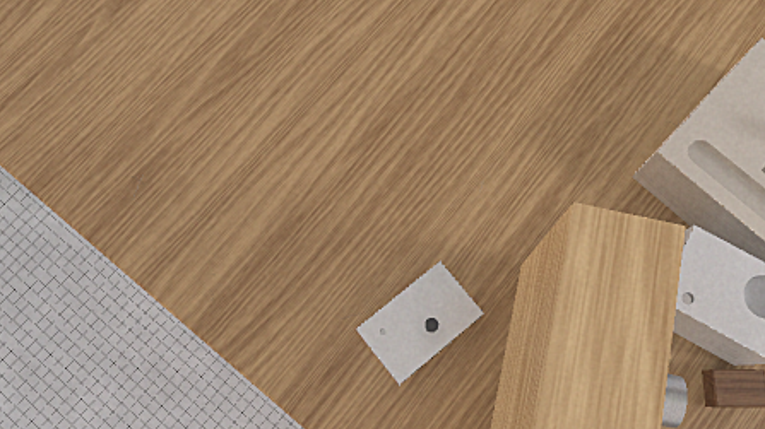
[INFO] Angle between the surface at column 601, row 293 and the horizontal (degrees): 0 deg
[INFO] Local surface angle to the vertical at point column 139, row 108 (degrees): 90 deg
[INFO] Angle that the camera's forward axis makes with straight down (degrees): 16 deg
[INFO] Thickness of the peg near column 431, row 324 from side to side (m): 0.009m
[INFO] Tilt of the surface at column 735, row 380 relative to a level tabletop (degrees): 1 deg
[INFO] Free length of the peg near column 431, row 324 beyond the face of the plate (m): 0.010m
